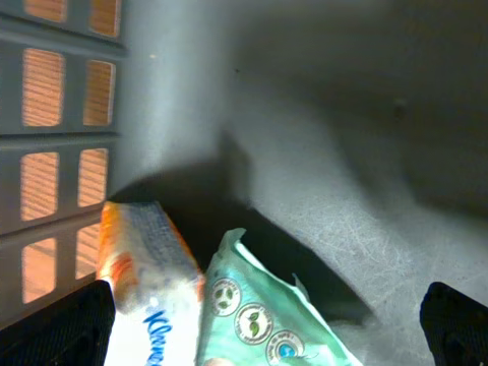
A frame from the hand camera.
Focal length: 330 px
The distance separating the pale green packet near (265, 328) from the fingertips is 33 mm.
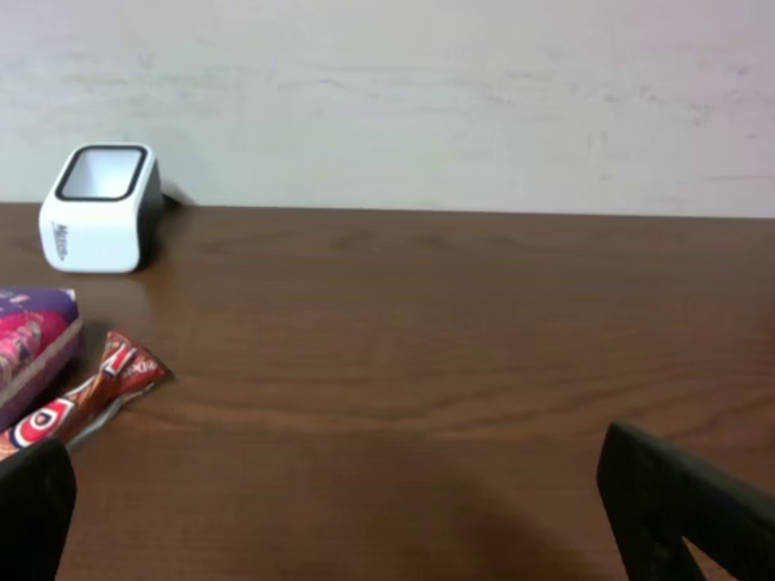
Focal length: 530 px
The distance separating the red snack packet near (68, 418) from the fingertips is 248 mm.
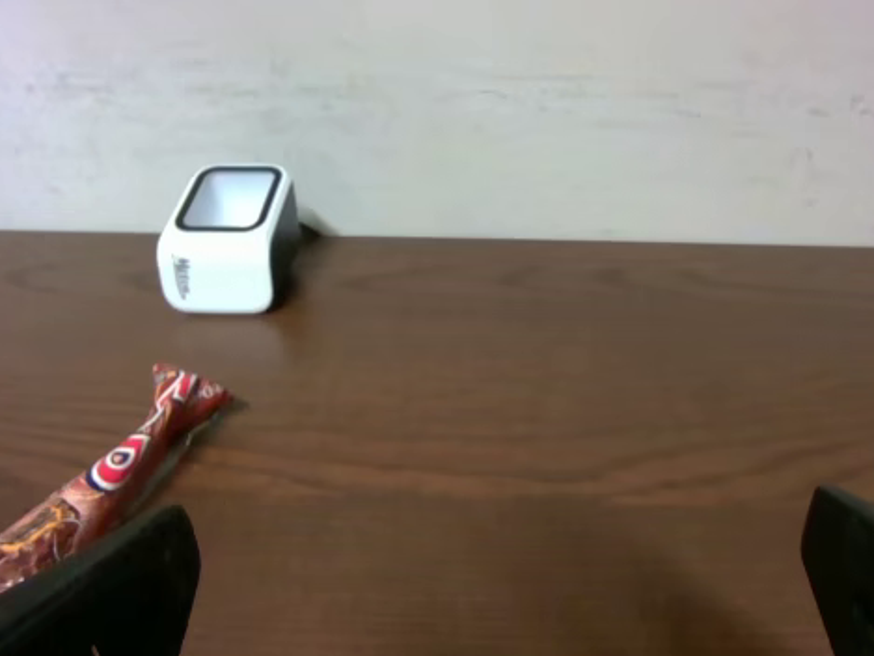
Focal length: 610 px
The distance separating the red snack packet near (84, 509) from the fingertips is 254 mm.
